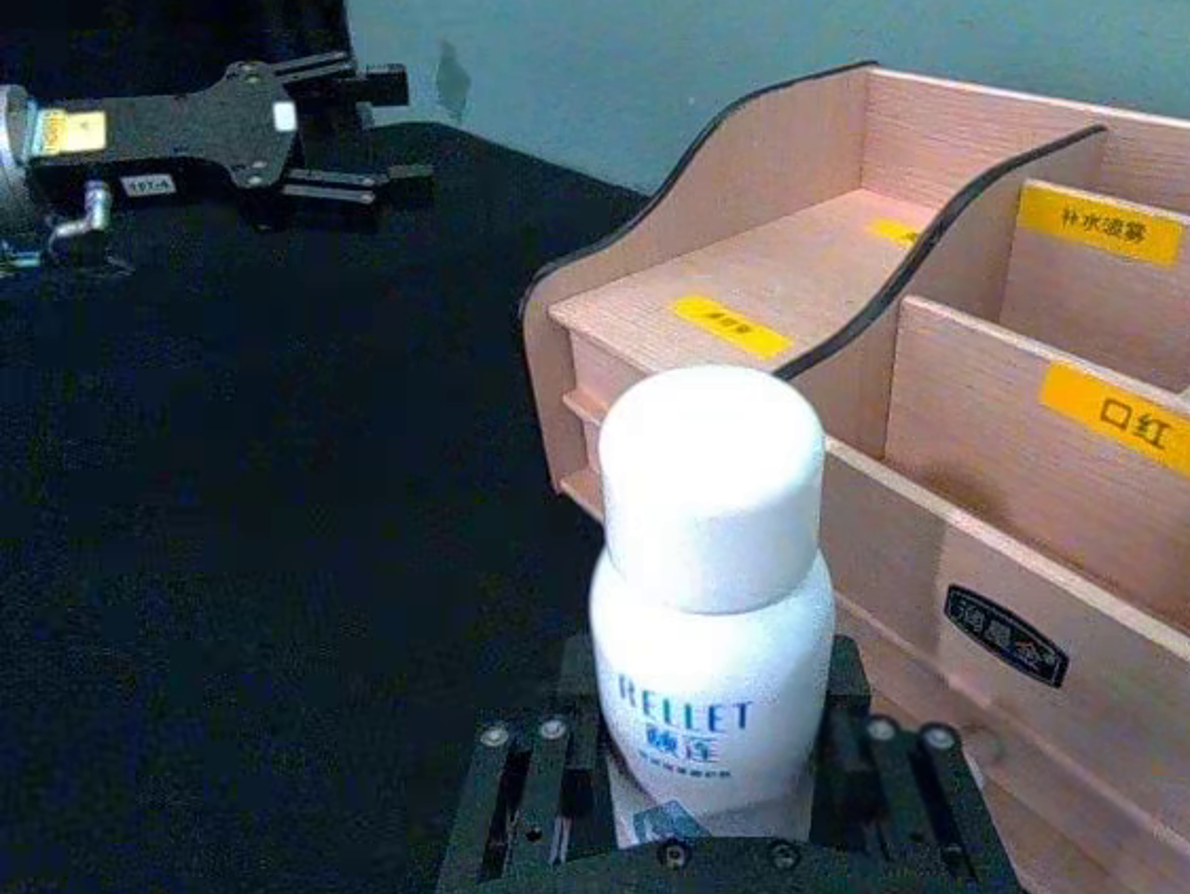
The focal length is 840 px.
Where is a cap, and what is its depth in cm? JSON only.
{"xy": [708, 450], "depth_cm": 11.2}
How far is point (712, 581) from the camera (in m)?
0.115
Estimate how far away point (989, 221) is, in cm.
26.3
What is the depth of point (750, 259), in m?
0.330
